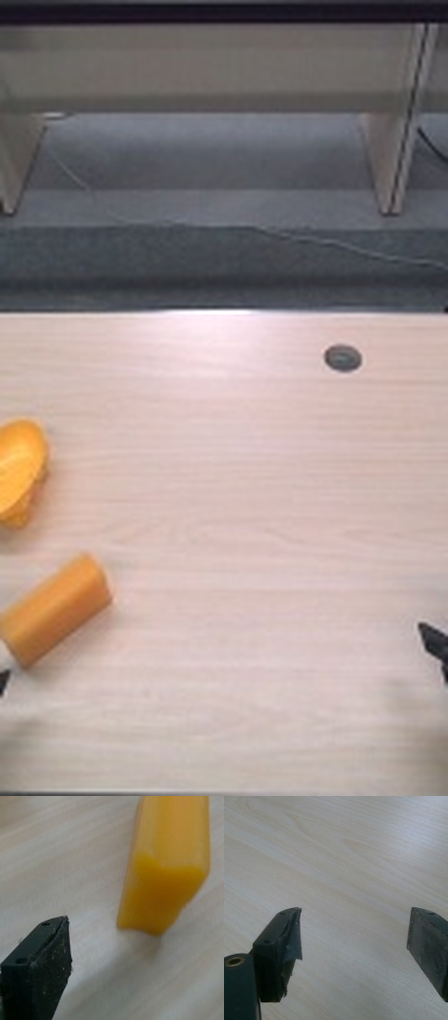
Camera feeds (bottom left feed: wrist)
the spot at (107, 850) observed depth (mm): 171
depth offset the spot at (169, 912) relative to the block at (169, 855) (mm): 27
the block at (169, 855) to the spot at (19, 892) straight line (mm): 92
